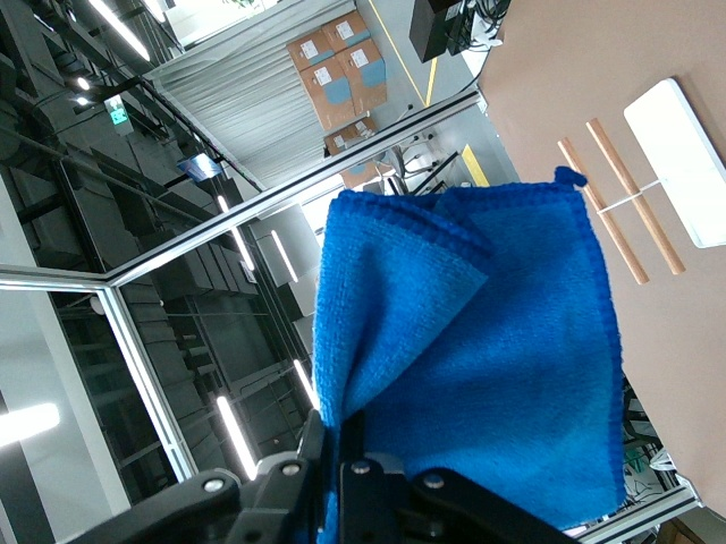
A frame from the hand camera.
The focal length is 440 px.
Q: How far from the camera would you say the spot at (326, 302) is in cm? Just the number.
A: 14.3
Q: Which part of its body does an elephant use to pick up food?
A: An elephant picks up food with its trunk.
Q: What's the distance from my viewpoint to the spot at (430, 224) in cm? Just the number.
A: 14.2
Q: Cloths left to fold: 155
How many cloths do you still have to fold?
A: 155 cloths
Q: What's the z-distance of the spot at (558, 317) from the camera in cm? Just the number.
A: 16.2
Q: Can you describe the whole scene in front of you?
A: Your gripper is holding a blue cloth in front of a tan surface, where two thin rods and a white rectangular object lie. Beyond a metal frame there are stacked brown boxes, a pale curtain and a dark ceiling with bright strip lights. The view is tilted, so the room appears turned on its side.
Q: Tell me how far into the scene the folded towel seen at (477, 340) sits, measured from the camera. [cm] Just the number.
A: 16.1
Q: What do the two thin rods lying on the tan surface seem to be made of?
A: Wood, by the look of them
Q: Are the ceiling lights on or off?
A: The ceiling lights are on, glowing bright white.
